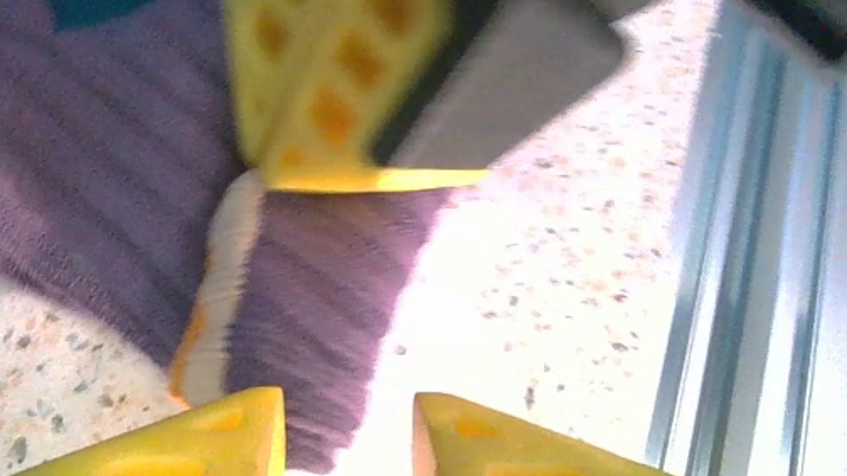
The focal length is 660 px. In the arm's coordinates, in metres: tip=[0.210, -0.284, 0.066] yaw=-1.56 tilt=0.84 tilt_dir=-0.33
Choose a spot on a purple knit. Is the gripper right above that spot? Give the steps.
Purple knit: at (63, 162)
Where the gripper would land: (307, 422)
Gap right in the image ≈ -0.044 m
Gap up in the image ≈ 0.047 m
Image right, in the arm's axes = (cos(yaw), sin(yaw)) = (cos(-1.56), sin(-1.56)) = (0.011, -1.000)
Image up, in the arm's axes = (-sin(yaw), cos(yaw)) = (1.000, 0.011)
Move = gap right × image right + gap up × image up = -0.044 × (0.011, -1.000) + 0.047 × (1.000, 0.011) = (0.047, 0.045) m
Goal = tip + move = (0.210, -0.284) + (0.047, 0.045) = (0.257, -0.239) m
Length of the move = √(0.047² + 0.045²) = 0.065 m
Lined up (within 0.02 m)? 0.065 ≥ 0.02, so no
